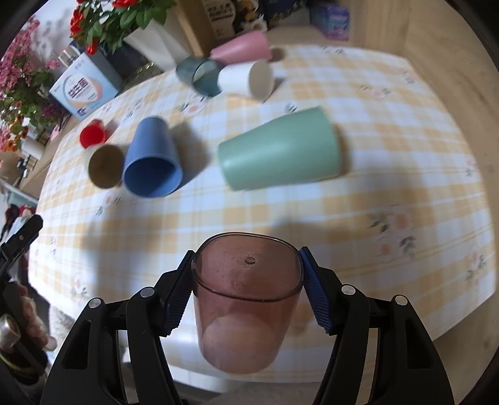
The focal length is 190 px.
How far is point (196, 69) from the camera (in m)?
0.236
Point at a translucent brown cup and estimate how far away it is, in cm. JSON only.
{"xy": [248, 277], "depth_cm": 8.8}
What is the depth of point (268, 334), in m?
0.083
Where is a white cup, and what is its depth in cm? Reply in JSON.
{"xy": [250, 79], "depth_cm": 21.7}
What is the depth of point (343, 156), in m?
0.204
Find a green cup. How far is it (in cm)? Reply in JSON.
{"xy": [295, 148], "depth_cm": 15.3}
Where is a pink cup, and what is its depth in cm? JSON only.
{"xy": [250, 47], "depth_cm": 26.2}
